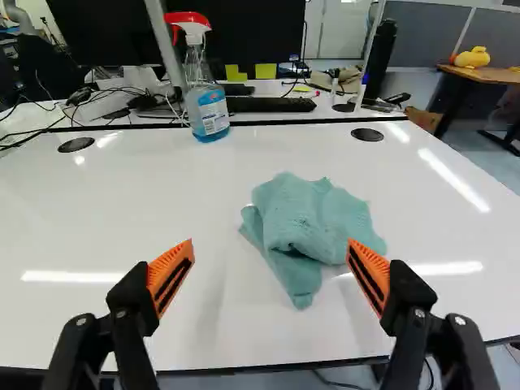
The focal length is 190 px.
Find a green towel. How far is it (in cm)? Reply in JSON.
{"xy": [313, 223], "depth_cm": 22.2}
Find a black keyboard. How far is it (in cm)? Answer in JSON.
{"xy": [270, 105], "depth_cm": 66.1}
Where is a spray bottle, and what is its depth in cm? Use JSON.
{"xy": [209, 101], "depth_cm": 46.2}
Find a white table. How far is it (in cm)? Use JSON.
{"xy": [123, 220], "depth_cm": 30.5}
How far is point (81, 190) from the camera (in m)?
0.361
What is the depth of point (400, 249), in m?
0.263
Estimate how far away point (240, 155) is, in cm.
46.2
